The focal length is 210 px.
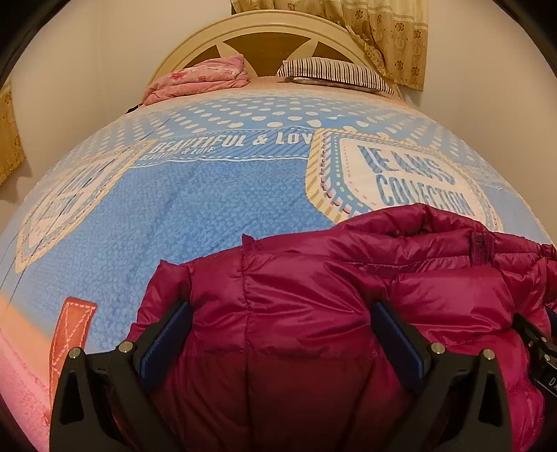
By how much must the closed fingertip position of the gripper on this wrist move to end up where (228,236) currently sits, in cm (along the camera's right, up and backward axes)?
(-4.0, 3.8, -3.4)

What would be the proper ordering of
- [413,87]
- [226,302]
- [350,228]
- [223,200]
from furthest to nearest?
[413,87]
[223,200]
[350,228]
[226,302]

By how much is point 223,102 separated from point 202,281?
62.9 centimetres

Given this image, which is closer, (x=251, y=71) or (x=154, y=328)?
(x=154, y=328)

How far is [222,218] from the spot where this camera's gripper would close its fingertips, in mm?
87

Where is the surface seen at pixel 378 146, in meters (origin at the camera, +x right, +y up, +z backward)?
(0.165, 0.159, -0.311)

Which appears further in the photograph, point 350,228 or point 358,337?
point 350,228

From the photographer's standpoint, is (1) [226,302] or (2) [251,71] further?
(2) [251,71]

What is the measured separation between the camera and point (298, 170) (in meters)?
0.23

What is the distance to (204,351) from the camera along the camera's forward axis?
8.6cm

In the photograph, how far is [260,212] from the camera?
18.3cm

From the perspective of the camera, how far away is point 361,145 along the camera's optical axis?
30.3 centimetres

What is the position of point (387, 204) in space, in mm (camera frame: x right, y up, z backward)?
(109, 36, -197)

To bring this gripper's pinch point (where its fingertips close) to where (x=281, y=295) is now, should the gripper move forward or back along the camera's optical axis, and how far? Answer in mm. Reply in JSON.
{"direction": "back", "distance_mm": 37}

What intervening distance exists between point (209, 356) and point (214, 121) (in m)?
0.45

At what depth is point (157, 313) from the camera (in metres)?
0.09

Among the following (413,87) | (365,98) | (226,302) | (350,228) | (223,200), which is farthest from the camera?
(413,87)

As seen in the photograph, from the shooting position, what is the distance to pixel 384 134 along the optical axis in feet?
1.20

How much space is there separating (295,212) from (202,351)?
5.27 inches

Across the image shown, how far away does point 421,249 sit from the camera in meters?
0.10

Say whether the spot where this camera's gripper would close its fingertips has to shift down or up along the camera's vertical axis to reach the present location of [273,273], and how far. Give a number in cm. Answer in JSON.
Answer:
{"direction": "up", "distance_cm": 2.0}

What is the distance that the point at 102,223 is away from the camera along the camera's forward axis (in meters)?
0.17

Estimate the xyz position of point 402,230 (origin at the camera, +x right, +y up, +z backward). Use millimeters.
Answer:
(73, 6, -114)

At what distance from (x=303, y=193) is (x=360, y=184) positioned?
0.07 metres

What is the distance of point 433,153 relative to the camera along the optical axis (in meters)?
0.33
